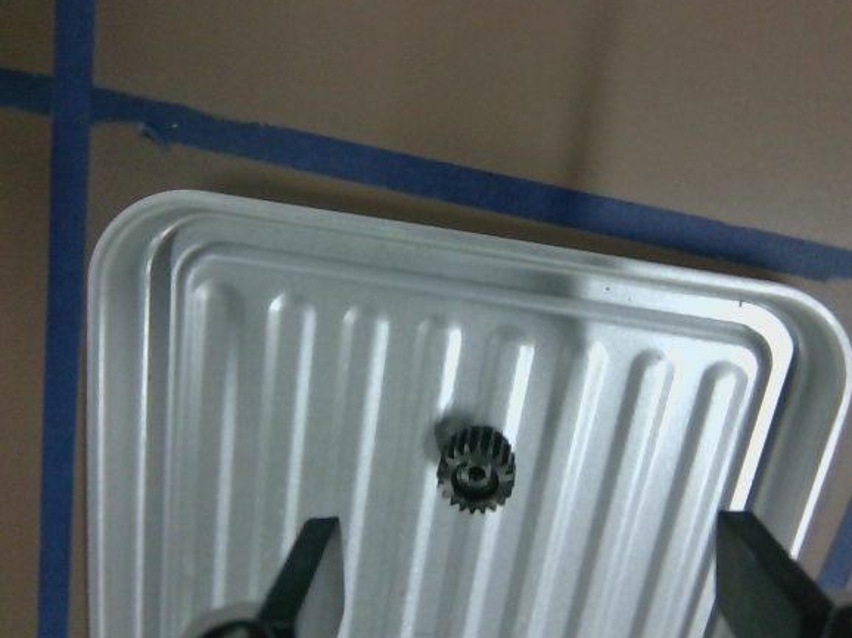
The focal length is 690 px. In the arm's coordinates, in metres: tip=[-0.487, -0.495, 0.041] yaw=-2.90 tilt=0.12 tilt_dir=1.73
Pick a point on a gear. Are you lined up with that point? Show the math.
Gear: pixel (476, 464)
Going straight down, the gripper lands at: (518, 467)
Gap right in the picture ≈ -0.012 m
Gap up in the picture ≈ 0.002 m
Picture right, in the arm's axes = (cos(yaw), sin(yaw)) = (cos(-2.90), sin(-2.90)) = (-0.971, -0.239)
Picture up, in the arm's axes = (-sin(yaw), cos(yaw)) = (0.239, -0.971)
Move = gap right × picture right + gap up × picture up = -0.012 × (-0.971, -0.239) + 0.002 × (0.239, -0.971) = (0.012, 0.001) m
Target = tip + move = (-0.487, -0.495) + (0.012, 0.001) = (-0.475, -0.494) m
Distance to move = √(0.012² + 0.001²) = 0.012 m
Lined up (within 0.02 m)? 0.012 < 0.02, so yes
